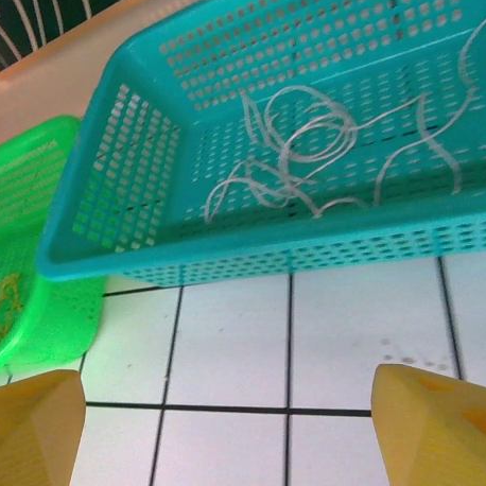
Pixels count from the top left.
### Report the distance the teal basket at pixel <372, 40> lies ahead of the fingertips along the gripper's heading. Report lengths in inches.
12.7

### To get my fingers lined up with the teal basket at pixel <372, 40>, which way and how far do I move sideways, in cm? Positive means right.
13.0

